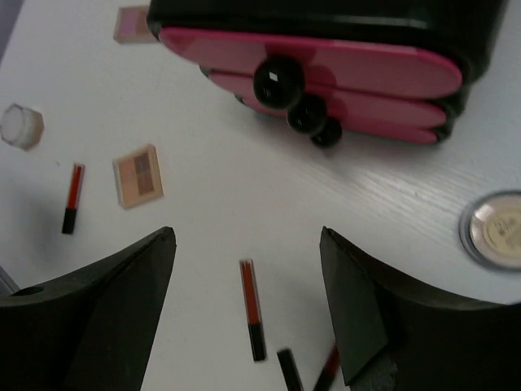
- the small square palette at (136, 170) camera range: 417 millimeters
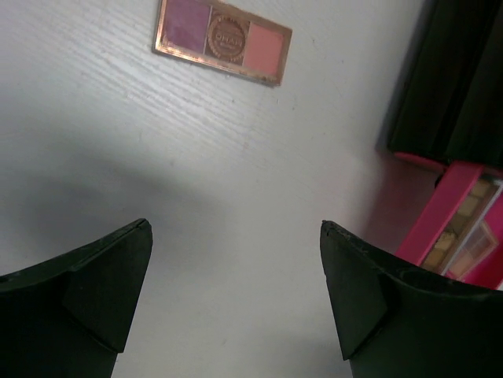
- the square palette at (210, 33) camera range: 229 millimeters
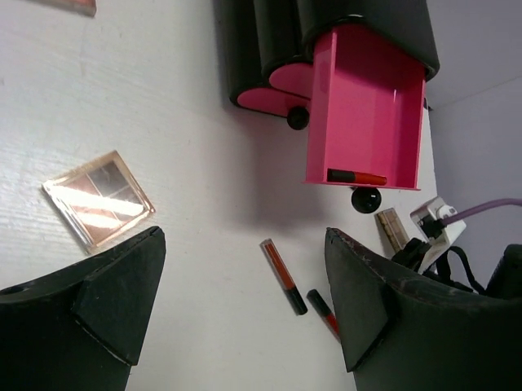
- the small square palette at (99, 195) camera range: 283 millimeters
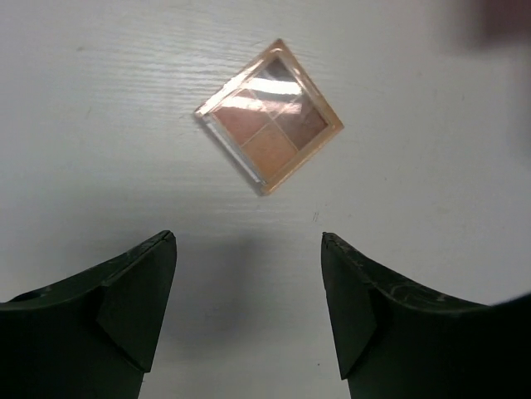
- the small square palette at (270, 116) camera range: 204 millimeters
